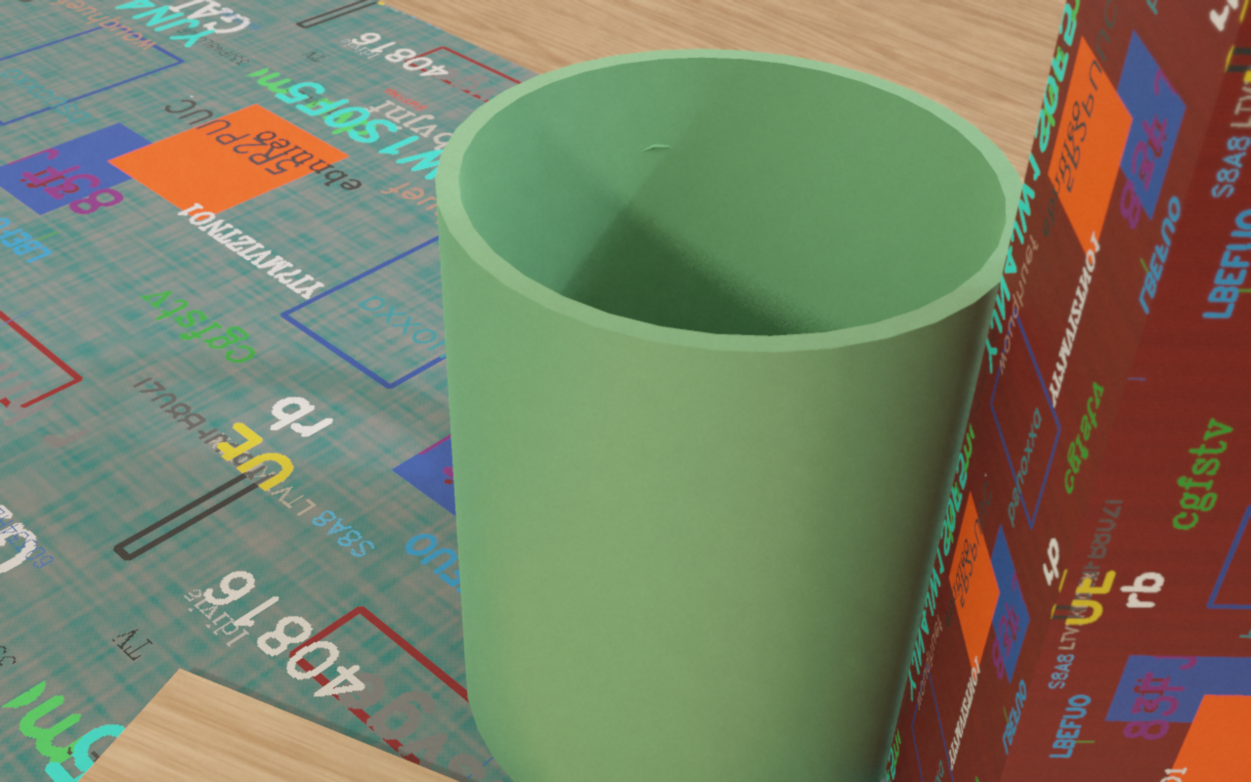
* **the mug at [696, 467] or the point at [625, 724] farther away:** The point at [625, 724].
* **the point at [184, 608] or the point at [783, 96] farther away:** The point at [184, 608].
* **the point at [737, 129] or the point at [592, 390] farther away:** The point at [737, 129].
* **the mug at [696, 467] to the point at [783, 96] straight line:** 7.5 centimetres.
* **camera depth of the point at [918, 544]:** 18.8 centimetres.
* **lens-to-point at [672, 495] distance:** 16.9 centimetres.
